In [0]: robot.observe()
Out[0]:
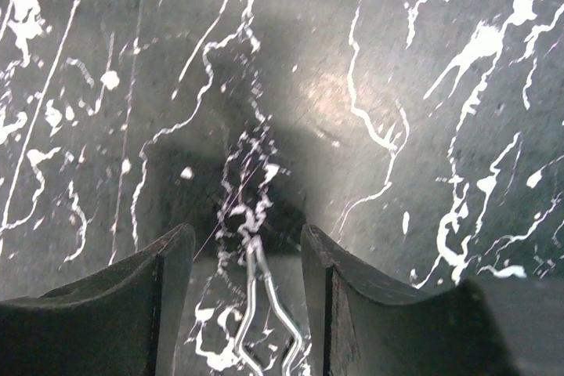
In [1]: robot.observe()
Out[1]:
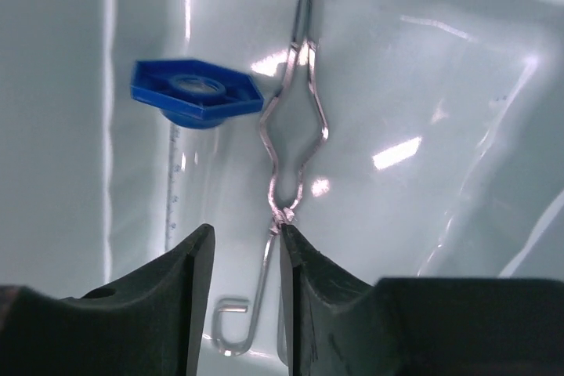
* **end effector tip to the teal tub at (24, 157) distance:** 3 inches
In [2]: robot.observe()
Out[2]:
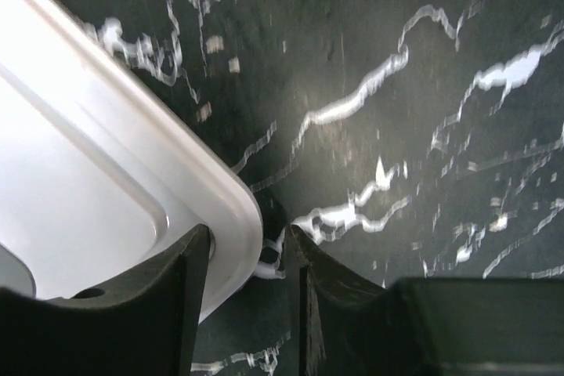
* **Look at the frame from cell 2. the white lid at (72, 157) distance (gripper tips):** 3 inches
